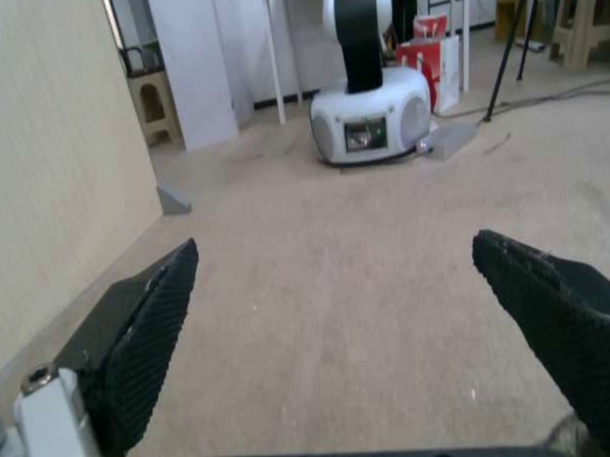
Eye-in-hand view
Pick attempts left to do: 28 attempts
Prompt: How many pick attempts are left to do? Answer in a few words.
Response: 28 attempts

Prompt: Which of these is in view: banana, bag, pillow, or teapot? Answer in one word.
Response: Bag

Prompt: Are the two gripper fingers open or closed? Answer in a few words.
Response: Open, spread wide apart

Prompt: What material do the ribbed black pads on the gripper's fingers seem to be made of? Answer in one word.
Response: Rubber

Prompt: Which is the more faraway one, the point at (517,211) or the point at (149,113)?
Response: My answer is the point at (149,113).

